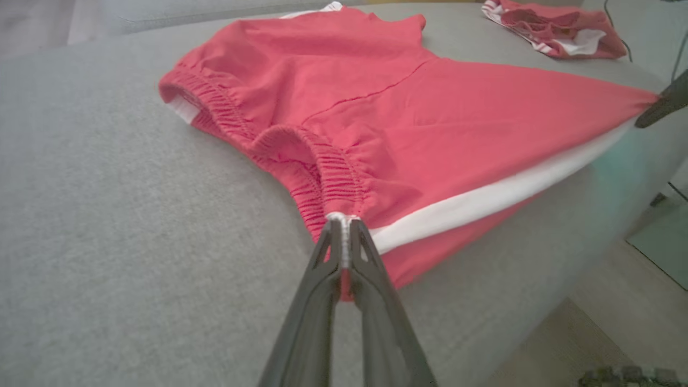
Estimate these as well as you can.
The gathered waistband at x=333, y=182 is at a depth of 12.7 cm.
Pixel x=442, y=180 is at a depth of 16.0 cm.
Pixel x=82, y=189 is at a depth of 15.3 cm.
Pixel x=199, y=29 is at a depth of 30.6 cm.
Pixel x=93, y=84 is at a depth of 21.8 cm.
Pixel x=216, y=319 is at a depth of 12.9 cm.
